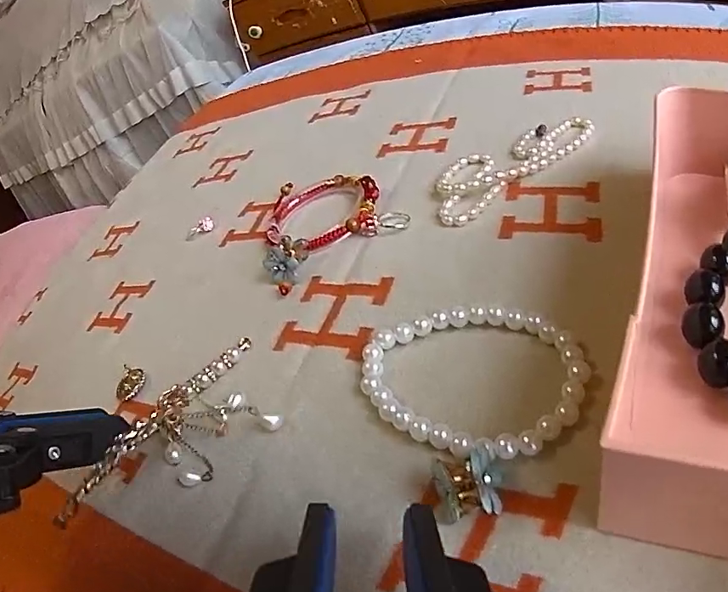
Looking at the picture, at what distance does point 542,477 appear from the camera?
14.0cm

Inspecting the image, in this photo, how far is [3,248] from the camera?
3.674 ft

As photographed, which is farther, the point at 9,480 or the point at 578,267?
the point at 578,267

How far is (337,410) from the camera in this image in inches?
7.40

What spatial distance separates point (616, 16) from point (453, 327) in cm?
38.9

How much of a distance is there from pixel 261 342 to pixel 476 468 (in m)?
0.127

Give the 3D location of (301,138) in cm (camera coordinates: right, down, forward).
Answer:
(-4.7, -12.2, 38.5)

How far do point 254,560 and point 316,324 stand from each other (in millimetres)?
105

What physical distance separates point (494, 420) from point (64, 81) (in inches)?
71.69

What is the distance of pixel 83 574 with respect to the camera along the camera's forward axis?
0.176m

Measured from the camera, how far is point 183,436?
0.210 metres

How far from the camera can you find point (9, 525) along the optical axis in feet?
0.707

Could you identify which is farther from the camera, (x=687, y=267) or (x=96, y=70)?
(x=96, y=70)

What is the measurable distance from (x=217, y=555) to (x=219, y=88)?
4.391ft

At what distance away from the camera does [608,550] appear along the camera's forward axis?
0.117 meters

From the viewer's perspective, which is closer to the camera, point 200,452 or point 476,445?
point 476,445

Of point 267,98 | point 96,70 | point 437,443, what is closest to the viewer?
point 437,443

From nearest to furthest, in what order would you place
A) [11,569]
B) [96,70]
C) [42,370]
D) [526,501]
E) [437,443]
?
[526,501]
[437,443]
[11,569]
[42,370]
[96,70]

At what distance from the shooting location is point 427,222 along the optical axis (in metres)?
0.249

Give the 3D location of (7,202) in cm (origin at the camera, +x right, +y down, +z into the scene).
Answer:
(-221.3, -68.5, 267.7)

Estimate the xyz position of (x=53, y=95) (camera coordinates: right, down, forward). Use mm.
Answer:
(-1051, -739, 1474)

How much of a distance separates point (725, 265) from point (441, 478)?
4.88 inches

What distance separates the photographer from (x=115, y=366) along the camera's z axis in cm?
27.1
